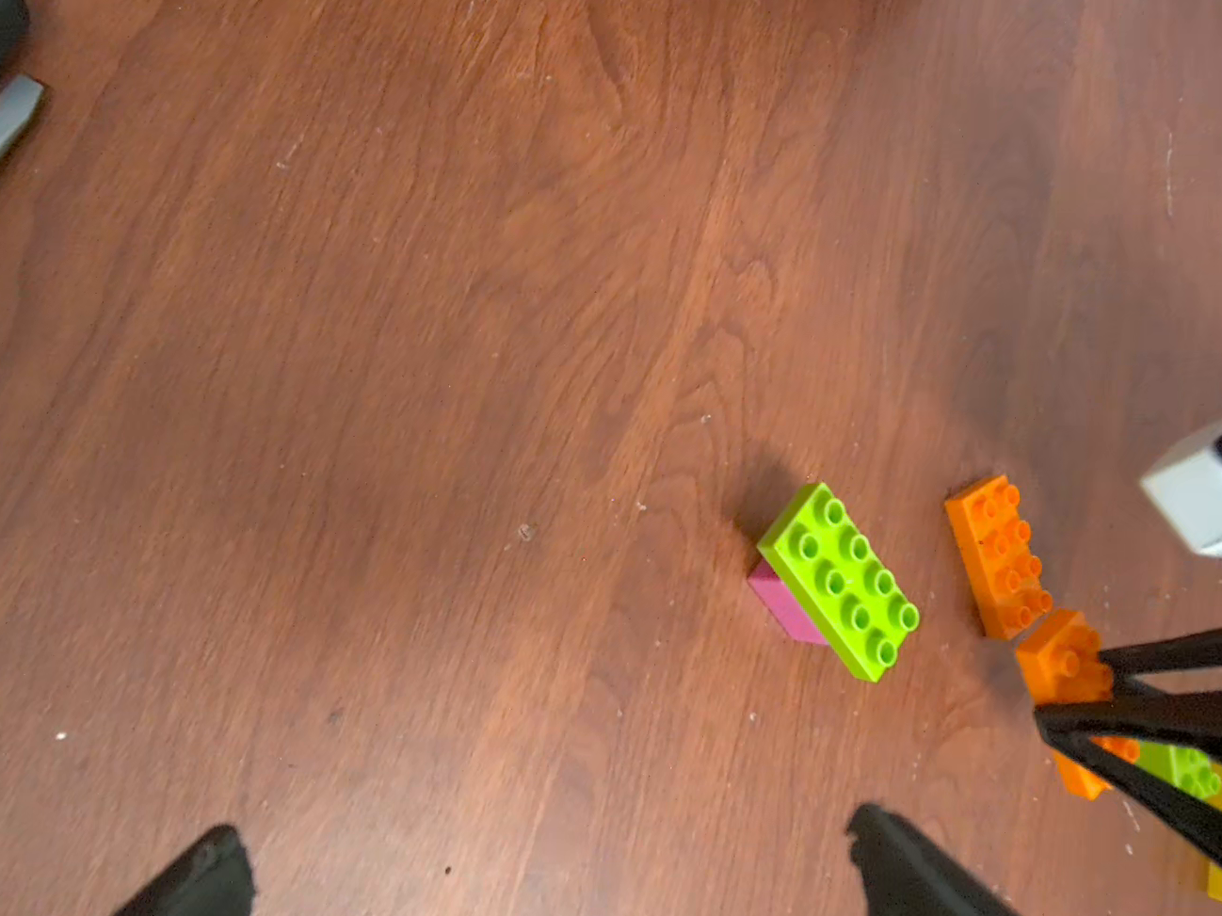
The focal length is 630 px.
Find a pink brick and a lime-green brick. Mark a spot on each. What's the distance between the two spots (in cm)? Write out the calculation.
Pink brick: at (766, 583), depth: about 23.3 cm
Lime-green brick: at (816, 551), depth: about 22.1 cm
Gap across the image: about 1.8 cm
Depth gap = 23.3 - 22.1 = 1.2 cm
Distance = sqrt(gap across the image^2 + depth gap^2) = sqrt(1.8^2 + 1.2^2) = 2.2 cm
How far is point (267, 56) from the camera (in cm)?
19.3
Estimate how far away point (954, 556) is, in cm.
28.3
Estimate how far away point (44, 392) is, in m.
0.17
